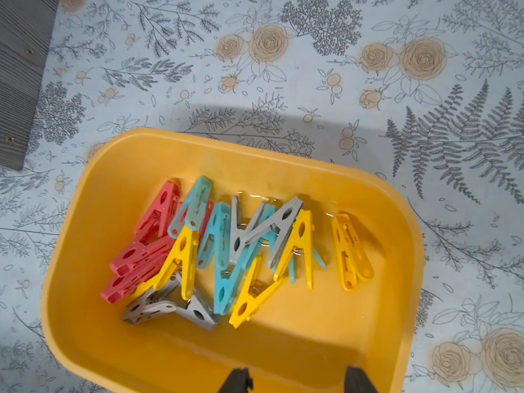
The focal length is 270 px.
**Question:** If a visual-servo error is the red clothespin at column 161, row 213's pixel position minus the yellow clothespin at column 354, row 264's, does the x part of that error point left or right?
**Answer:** Left.

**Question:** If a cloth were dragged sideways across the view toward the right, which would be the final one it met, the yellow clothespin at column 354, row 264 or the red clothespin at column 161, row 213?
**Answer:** The yellow clothespin.

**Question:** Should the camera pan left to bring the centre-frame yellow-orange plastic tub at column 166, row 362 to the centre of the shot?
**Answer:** Yes.

